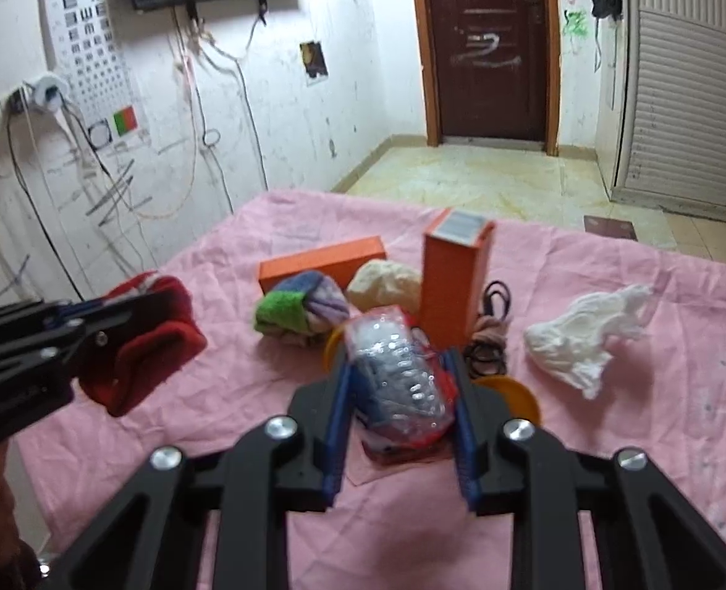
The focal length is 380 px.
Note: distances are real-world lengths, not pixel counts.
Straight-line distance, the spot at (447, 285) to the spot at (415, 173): 2.201 meters.
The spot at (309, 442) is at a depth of 0.082 meters.
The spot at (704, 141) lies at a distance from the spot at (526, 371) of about 2.048 meters.
